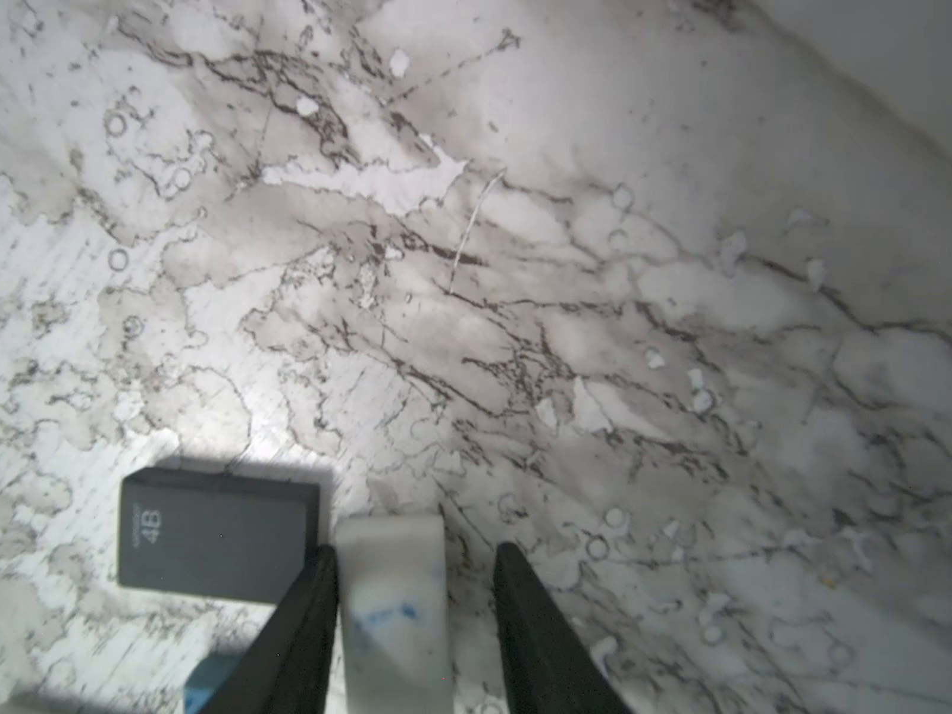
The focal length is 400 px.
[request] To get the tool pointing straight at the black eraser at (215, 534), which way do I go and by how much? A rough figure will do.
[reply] Adjust 2 inches left and 0 inches up.
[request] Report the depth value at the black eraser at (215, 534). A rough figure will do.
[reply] The black eraser at (215, 534) sits about 4 inches away.
